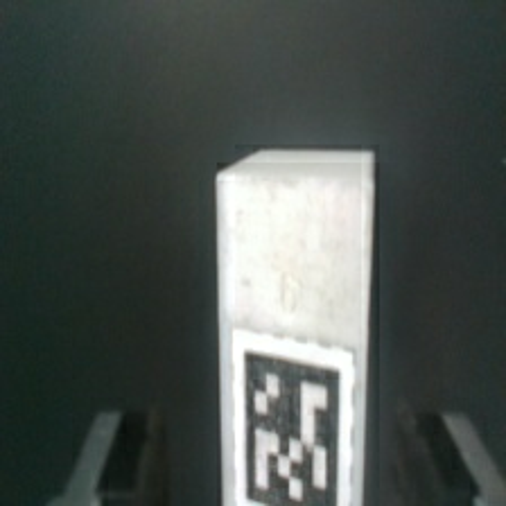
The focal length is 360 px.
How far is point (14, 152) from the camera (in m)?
0.13
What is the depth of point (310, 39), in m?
0.09
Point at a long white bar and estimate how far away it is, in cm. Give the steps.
Location: (297, 227)
Edge pixels: (220, 328), (367, 328)
Size in the image = 367 - 220 = 147 px
Actual size ~ 3.0 cm
Distance from the camera = focal length * actual size / size in the image = 360 * 3.0 / 147 = 7.3 cm
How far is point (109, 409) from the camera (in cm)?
12.9
